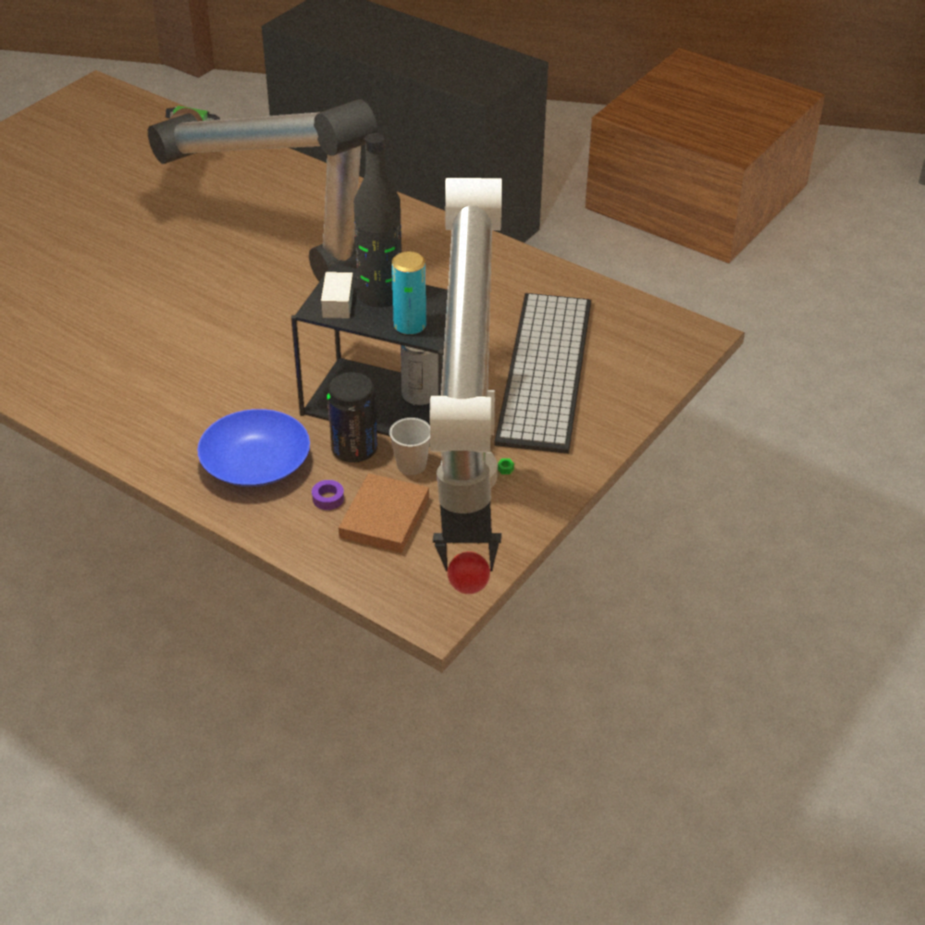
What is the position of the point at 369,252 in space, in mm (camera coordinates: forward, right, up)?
(2399, -152, 342)

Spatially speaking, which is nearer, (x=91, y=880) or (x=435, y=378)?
(x=435, y=378)

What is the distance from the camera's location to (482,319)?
1985 mm

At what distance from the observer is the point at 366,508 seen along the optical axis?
2.395 metres

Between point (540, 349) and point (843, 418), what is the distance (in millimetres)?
1352

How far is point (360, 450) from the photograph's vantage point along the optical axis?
2.486 m

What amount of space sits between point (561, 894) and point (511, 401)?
0.943m

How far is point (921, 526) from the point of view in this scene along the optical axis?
349.1 cm

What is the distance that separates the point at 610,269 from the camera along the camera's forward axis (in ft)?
13.913

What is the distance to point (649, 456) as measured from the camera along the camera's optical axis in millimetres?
3663

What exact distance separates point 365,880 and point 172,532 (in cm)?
104.3

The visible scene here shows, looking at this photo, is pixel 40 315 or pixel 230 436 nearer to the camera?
pixel 230 436

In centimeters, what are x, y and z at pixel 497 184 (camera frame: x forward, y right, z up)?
(206.7, 4.9, 39.1)

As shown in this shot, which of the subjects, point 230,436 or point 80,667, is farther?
point 80,667

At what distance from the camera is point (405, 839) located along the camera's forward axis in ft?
9.372

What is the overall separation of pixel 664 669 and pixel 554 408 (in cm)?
83.8

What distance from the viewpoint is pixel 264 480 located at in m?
2.468
